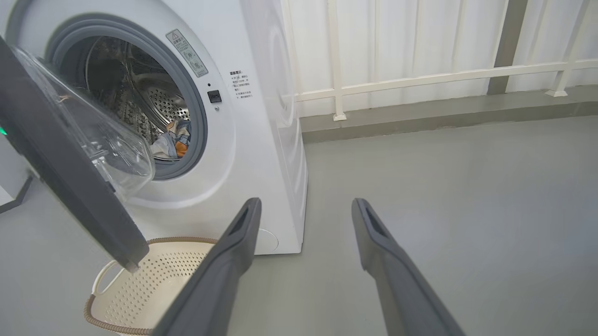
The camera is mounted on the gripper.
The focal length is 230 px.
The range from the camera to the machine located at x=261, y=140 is 43cm.
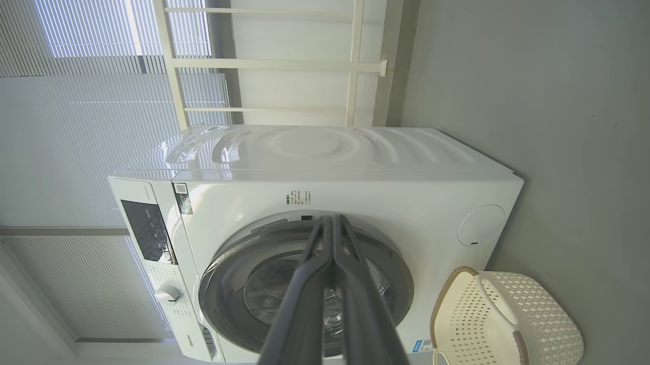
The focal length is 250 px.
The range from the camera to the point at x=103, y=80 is 104cm.
